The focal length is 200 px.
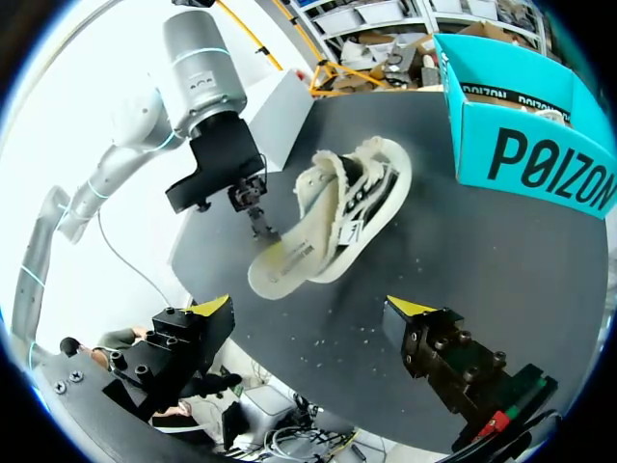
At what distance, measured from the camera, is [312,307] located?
0.303 meters

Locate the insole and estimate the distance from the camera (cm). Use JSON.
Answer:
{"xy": [289, 261], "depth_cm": 24.6}

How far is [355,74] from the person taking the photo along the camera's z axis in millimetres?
1712

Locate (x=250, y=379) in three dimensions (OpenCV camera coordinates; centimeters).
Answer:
(-40.1, 100.3, 104.8)

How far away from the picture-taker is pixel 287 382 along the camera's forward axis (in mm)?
266

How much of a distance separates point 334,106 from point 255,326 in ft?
1.871

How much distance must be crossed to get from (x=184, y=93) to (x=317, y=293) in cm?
32.3

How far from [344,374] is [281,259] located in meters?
0.190

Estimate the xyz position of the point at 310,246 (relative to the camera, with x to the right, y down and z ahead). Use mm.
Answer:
(1, 21, 252)

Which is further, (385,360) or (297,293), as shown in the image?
(297,293)

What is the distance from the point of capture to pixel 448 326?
0.064 m

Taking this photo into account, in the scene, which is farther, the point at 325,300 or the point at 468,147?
the point at 325,300

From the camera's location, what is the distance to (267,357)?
0.997 ft

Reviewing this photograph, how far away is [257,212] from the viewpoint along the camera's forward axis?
22.7 centimetres

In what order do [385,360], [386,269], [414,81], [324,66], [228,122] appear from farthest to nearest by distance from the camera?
[324,66]
[414,81]
[386,269]
[385,360]
[228,122]

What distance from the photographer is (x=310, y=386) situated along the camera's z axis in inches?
9.74

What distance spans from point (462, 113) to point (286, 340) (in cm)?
40.1

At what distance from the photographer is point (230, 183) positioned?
0.194 meters
